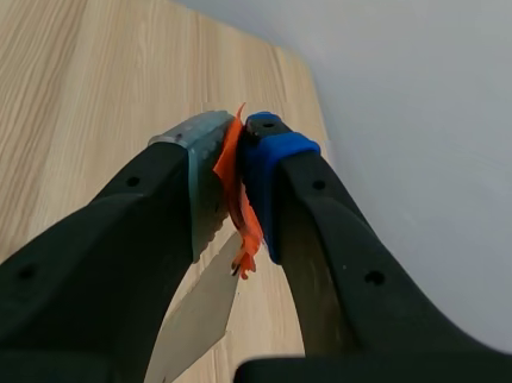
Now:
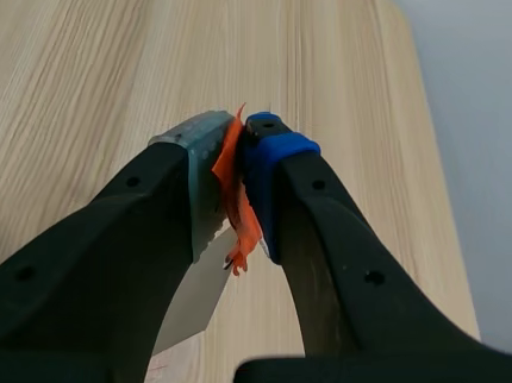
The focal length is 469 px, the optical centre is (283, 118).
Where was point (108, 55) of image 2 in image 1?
[25, 124]
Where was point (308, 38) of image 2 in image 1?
[214, 95]
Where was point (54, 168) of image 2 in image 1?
out of view
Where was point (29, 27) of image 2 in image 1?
out of view
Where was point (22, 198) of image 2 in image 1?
out of view
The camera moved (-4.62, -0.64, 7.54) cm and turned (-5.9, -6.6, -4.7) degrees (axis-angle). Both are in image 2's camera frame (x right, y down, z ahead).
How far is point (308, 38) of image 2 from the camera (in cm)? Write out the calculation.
Match in image 1: (214, 95)
Lens distortion: small
Corrected for the turn = (214, 95) rotated by (5.9, 6.6, 4.7) degrees = (272, 43)
Parallax in x = 272 - 308 = -36 px
Pixels from centre = 272 - 283 = -11 px
Depth = (focal length * move right - pixels from centre * move ahead) / parallax = (469 * (-4.62) - (-11) * 7.54) / (-36) = (-2166.78 - (-82.94)) / (-36) = -2083.84 / (-36) = 57.9 cm
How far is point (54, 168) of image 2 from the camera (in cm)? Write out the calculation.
Match in image 1: out of view, so can't triangulate
Estimated depth ≈ 34.0 cm
